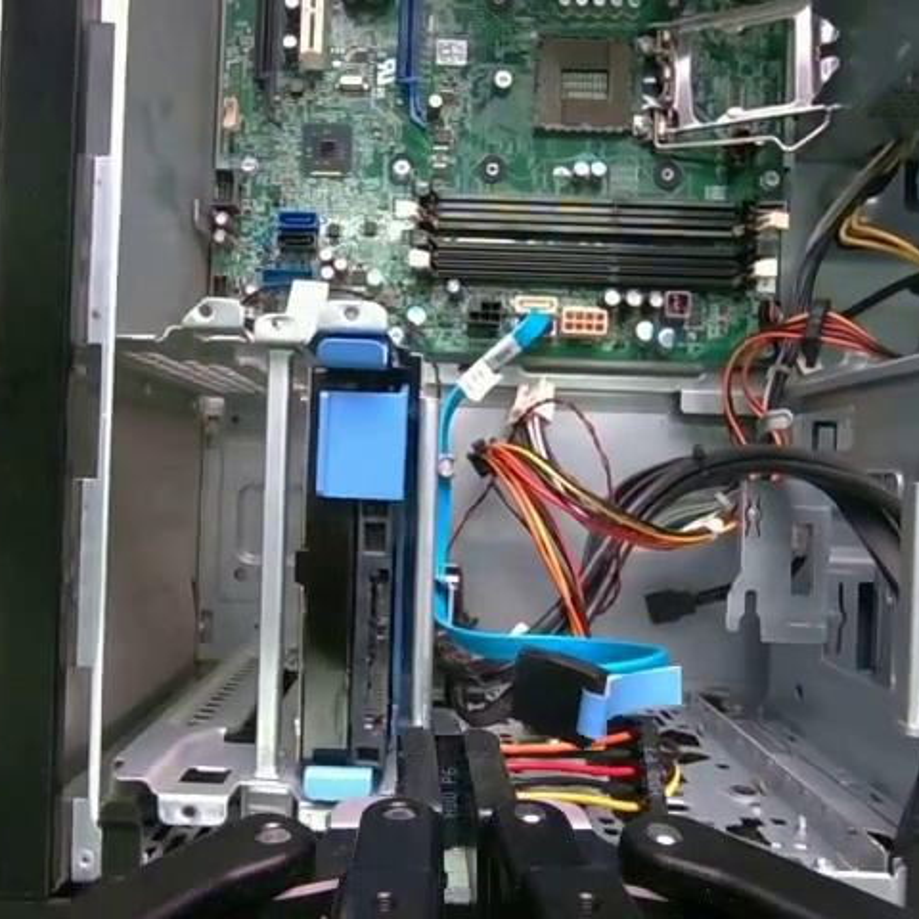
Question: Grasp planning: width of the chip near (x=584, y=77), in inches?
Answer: It's about 1.6 in across.

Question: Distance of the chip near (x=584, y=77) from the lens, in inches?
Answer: 12.8 in, roughly.

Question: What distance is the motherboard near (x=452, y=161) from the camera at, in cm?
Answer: 32.7 cm or so.

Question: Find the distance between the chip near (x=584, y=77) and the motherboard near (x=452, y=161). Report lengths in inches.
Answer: It's about 2.7 in.

